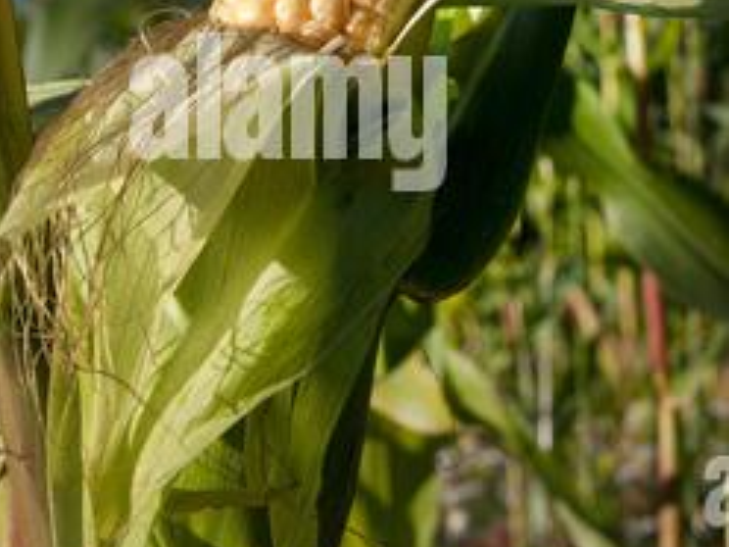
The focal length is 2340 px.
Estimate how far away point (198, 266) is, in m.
0.58
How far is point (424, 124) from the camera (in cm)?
59.3
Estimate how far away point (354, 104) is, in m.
0.58
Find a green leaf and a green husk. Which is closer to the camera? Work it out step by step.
Green leaf: pixel (489, 145), depth ≈ 66.2 cm
Green husk: pixel (195, 354), depth ≈ 57.6 cm
Depths: 57.6 < 66.2
Closer: green husk
